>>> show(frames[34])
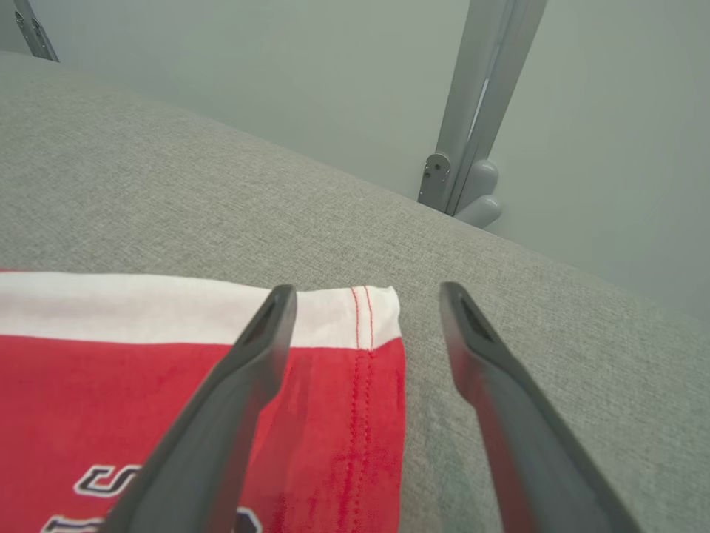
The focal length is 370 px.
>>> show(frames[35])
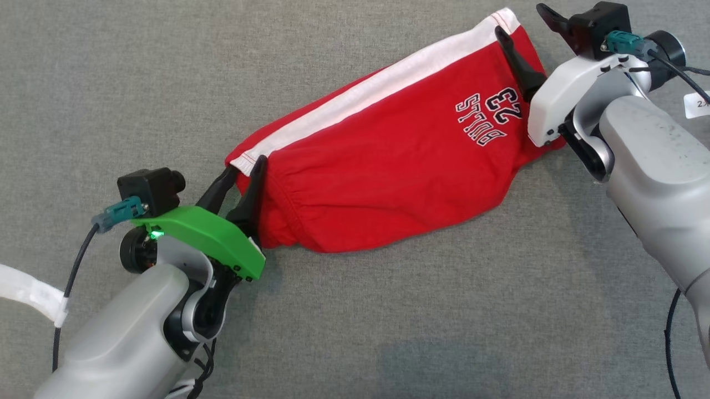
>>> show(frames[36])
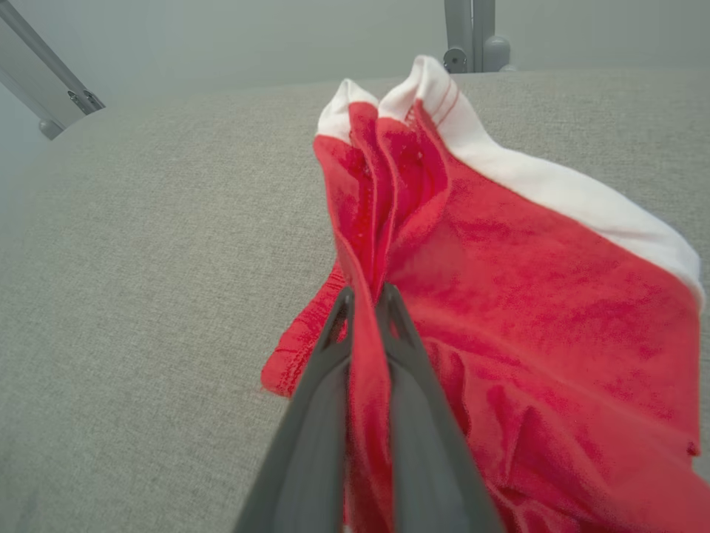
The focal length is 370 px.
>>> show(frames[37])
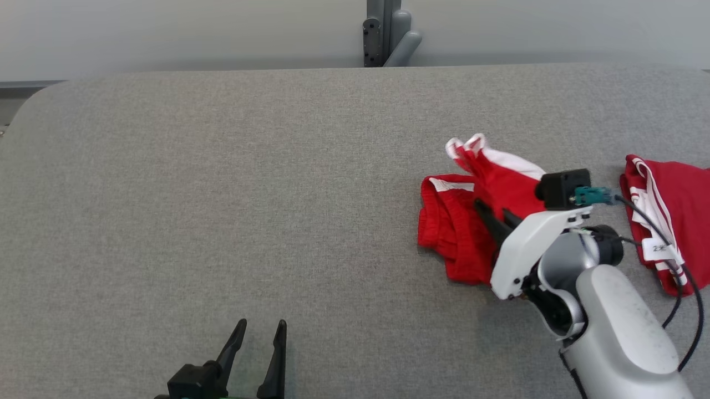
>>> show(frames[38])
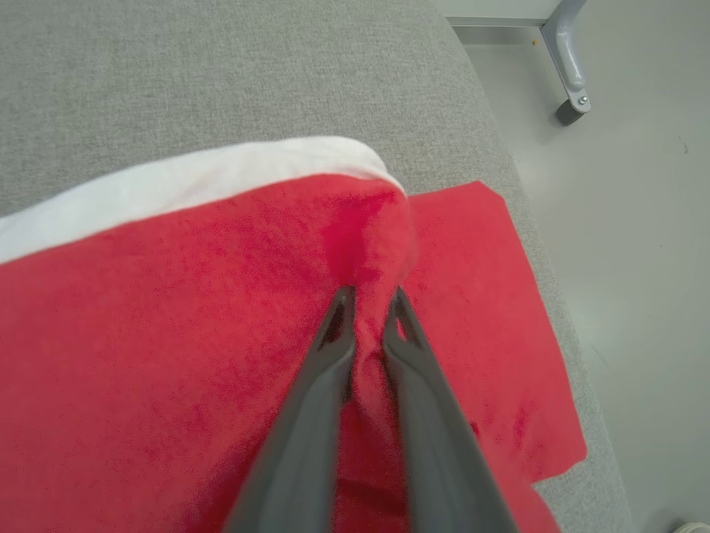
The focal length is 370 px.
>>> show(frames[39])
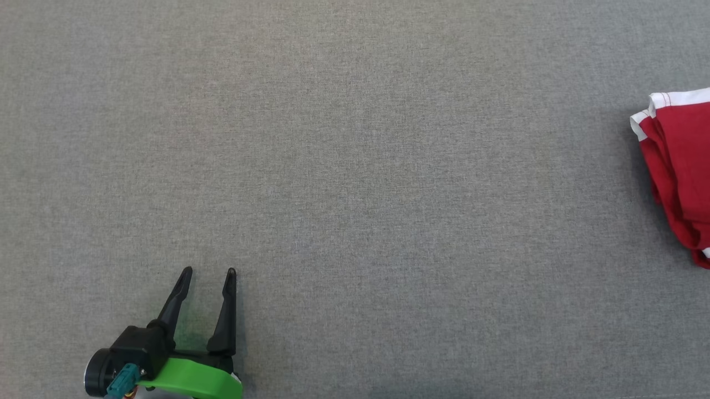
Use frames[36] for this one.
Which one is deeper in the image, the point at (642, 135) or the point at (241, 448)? the point at (642, 135)
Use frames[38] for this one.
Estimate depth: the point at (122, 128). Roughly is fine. roughly 17cm
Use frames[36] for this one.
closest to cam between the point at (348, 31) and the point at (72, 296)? the point at (72, 296)
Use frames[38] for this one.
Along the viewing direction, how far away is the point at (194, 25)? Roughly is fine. roughly 20cm
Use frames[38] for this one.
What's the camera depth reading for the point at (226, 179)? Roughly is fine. roughly 16cm
